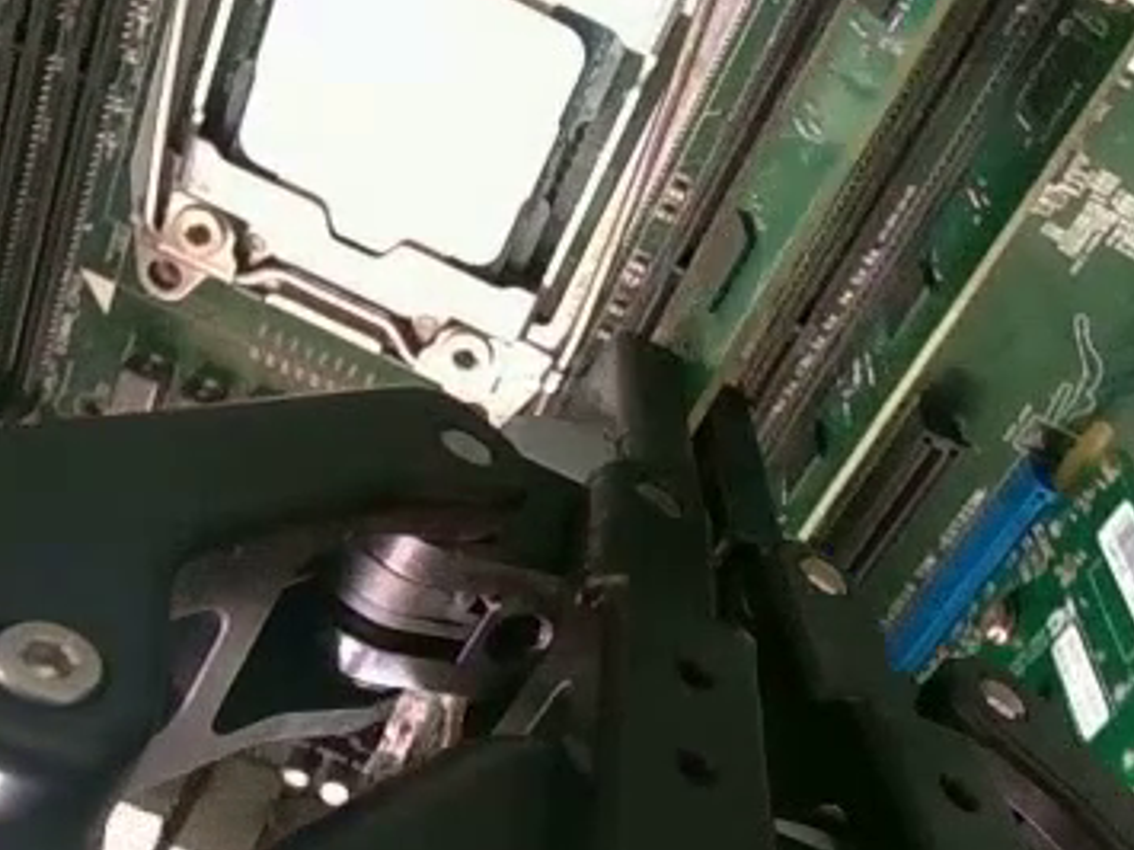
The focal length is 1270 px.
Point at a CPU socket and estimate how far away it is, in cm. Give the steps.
Position in the image: (455, 20)
Edges: (171, 11), (680, 134)
Apparent size = √((680 - 171)² + (134 - 11)²) = 524 px
Real size ≈ 7.7 cm
Depth = focal length · real size / apparent size = 1270 · 7.7 / 524 = 18.7 cm
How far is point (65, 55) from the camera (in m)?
0.192
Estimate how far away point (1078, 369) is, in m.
0.198
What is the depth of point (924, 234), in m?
0.187
